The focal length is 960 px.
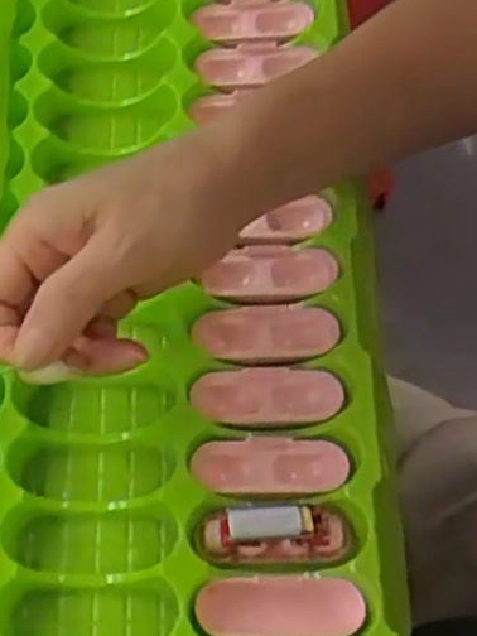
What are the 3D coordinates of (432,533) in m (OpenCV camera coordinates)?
(0.112, 0.125, 0.566)

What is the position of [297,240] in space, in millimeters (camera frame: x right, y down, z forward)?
(27, -37, 460)

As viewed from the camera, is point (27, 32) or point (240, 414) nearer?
point (240, 414)

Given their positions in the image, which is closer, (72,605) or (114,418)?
(72,605)

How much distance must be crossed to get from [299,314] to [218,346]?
4.0 cm

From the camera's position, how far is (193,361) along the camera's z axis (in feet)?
1.404

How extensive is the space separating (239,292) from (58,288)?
13.0 cm

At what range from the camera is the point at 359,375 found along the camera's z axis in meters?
0.416

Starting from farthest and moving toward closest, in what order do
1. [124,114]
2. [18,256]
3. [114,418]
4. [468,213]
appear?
[468,213] > [124,114] > [114,418] > [18,256]

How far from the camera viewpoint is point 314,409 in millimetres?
428

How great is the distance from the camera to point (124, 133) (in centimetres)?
50.1

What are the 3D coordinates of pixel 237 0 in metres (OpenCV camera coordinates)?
(-0.001, -0.171, 0.526)

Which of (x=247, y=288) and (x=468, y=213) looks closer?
(x=247, y=288)

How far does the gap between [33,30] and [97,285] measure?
0.749 ft

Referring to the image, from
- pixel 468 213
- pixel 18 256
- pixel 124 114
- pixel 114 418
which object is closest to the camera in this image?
pixel 18 256

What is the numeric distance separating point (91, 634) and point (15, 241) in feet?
0.532

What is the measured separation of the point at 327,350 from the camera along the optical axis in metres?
0.437

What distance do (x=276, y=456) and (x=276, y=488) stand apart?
0.047ft

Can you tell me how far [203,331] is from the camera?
0.440 meters

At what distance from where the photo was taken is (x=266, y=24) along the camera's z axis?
0.525 meters

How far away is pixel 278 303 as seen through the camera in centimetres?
44.5

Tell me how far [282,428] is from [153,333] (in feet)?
0.255

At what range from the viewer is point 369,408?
406 mm
